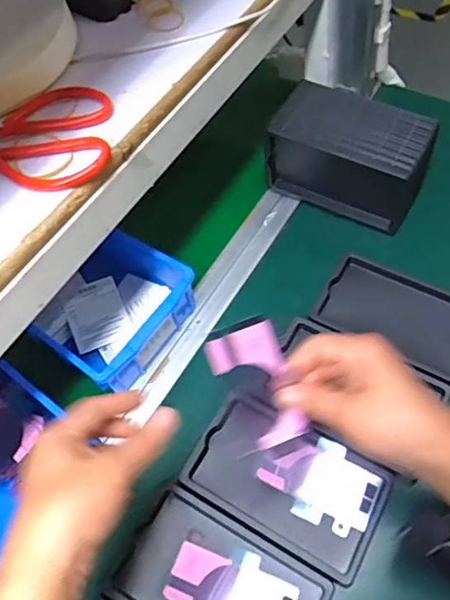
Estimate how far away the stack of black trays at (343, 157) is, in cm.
60.1
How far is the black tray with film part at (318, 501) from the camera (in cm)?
46.3
